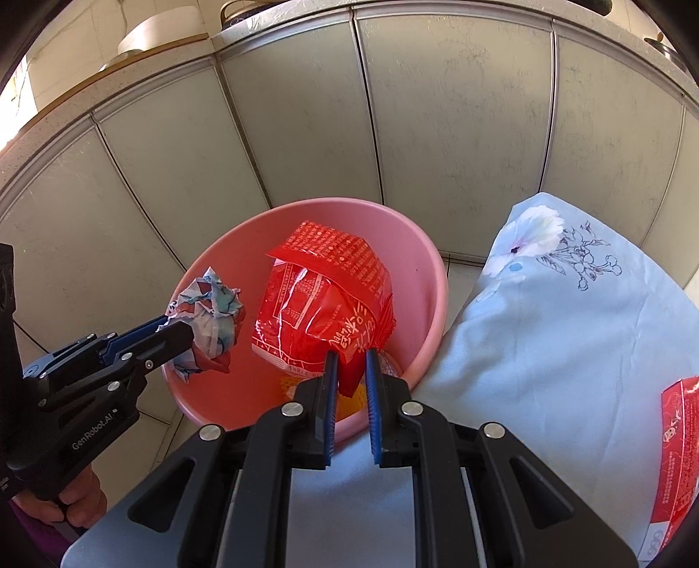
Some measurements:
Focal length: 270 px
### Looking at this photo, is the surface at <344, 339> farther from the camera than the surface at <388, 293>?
no

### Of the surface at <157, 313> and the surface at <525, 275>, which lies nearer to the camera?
the surface at <525, 275>

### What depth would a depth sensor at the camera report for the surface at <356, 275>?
14.3 centimetres

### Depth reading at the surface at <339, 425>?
11.7 centimetres

